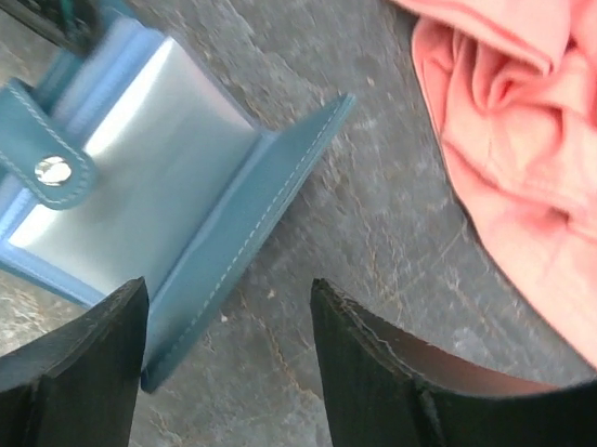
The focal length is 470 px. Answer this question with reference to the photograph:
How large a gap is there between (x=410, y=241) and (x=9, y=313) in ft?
0.601

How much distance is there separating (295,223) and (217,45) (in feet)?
0.278

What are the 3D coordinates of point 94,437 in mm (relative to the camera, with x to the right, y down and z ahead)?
(-39, 42, 85)

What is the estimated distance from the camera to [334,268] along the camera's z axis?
22.4cm

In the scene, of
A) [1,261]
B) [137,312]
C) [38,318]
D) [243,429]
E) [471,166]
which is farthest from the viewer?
[471,166]

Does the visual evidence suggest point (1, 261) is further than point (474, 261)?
No

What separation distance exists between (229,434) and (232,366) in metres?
0.032

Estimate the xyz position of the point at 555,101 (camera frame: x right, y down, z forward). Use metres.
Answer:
(0.115, -0.055, 0.231)

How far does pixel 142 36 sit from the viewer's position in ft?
0.514

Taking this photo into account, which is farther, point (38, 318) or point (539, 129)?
point (539, 129)

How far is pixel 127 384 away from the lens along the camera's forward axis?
0.111m

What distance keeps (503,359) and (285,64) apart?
0.620ft

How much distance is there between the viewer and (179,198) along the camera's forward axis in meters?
0.178

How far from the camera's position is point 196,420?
7.97 inches

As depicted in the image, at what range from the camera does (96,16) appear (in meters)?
0.147

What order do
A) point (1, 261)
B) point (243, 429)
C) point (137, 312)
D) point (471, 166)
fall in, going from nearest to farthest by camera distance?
point (137, 312) < point (1, 261) < point (243, 429) < point (471, 166)

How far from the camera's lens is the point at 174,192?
0.575ft

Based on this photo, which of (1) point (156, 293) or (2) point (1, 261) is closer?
(2) point (1, 261)

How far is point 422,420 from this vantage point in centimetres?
6.5

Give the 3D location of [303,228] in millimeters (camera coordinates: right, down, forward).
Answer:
(2, 3, 217)

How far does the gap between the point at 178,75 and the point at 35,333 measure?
118mm

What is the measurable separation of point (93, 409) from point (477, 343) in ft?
0.708

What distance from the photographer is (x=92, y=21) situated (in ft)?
0.480
